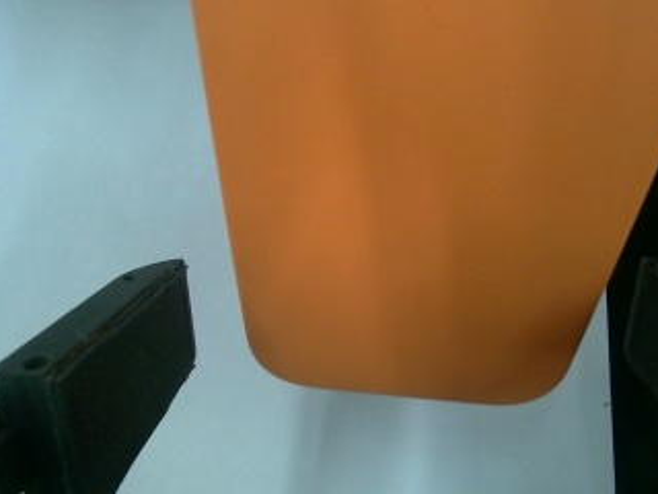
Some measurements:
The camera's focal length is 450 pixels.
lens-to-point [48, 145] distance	20.7 cm
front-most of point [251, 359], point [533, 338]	point [533, 338]
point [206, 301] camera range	17.6 cm
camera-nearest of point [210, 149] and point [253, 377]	point [253, 377]
